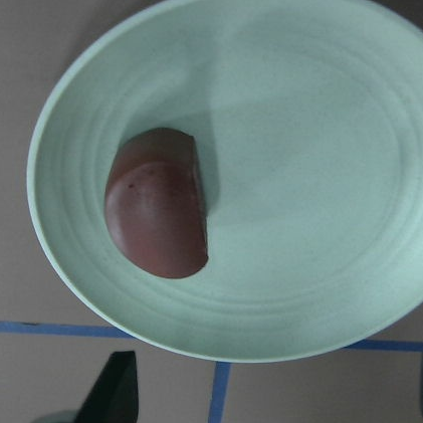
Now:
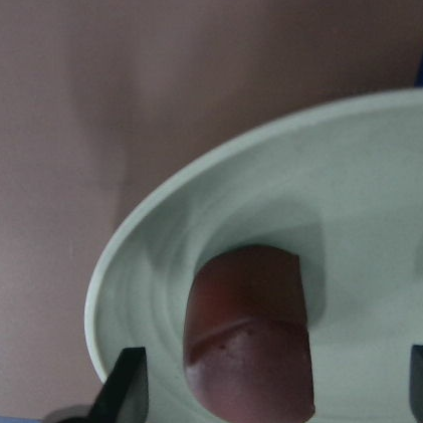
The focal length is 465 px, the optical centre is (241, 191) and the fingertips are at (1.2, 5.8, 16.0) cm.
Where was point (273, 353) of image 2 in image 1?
[169, 192]
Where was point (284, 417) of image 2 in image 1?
[181, 253]
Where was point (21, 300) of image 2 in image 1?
out of view
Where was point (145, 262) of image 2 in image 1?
[75, 142]
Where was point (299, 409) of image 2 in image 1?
[194, 250]
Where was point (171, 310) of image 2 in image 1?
[98, 193]
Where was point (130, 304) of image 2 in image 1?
[64, 181]
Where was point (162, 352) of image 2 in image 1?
[92, 233]
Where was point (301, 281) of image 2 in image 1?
[198, 158]
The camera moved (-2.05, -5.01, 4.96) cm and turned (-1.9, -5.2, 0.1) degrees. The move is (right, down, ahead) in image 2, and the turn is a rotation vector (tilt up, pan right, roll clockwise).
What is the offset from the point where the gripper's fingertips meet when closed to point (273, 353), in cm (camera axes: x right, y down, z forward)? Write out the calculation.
Same point in image 1: (169, 192)
Lens distortion: small
With the camera's turn undone = (169, 192) rotated by (1.9, 5.2, -0.1) degrees = (212, 177)
Disparity in y = 177 − 353 = -176 px
Pixels from centre = 177 − 191 = -14 px
Depth = (focal length × move down − pixels from centre × move ahead) / disparity = (465 × (-5.01) − (-14) × 4.96) / (-176) = (-2329.65 − (-69.44)) / (-176) = -2260.21 / (-176) = 12.8 cm
Right of the camera = (x − centre x) × depth / focal length = (273 − 241) × 12.8 / 465 = 0.9 cm
Down from the camera = (y − centre y) × depth / focal length = (353 − 191) × 12.8 / 465 = 4.5 cm
From the fingertips = (right, down, depth) − fingertips = (0.9, 4.5, 12.8) − (1.2, 5.8, 16.0) = (-0.3, -1.3, -3.2) cm
Would the fingertips close on that exact spot? maybe
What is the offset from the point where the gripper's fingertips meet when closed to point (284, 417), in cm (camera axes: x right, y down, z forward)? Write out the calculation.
Same point in image 1: (181, 253)
Lens distortion: small
With the camera's turn undone = (181, 253) rotated by (1.9, 5.2, -0.1) degrees = (224, 237)
Disparity in y = 237 − 417 = -180 px
Pixels from centre = 237 − 191 = 46 px
Depth = (focal length × move down − pixels from centre × move ahead) / disparity = (465 × (-5.01) − 46 × 4.96) / (-180) = (-2329.65 − 228.16) / (-180) = -2557.81 / (-180) = 14.2 cm
Right of the camera = (x − centre x) × depth / focal length = (284 − 241) × 14.2 / 465 = 1.3 cm
Down from the camera = (y − centre y) × depth / focal length = (417 − 191) × 14.2 / 465 = 6.9 cm
From the fingertips = (right, down, depth) − fingertips = (1.3, 6.9, 14.2) − (1.2, 5.8, 16.0) = (0.1, 1.1, -1.8) cm
Would the fingertips close on that exact spot? yes
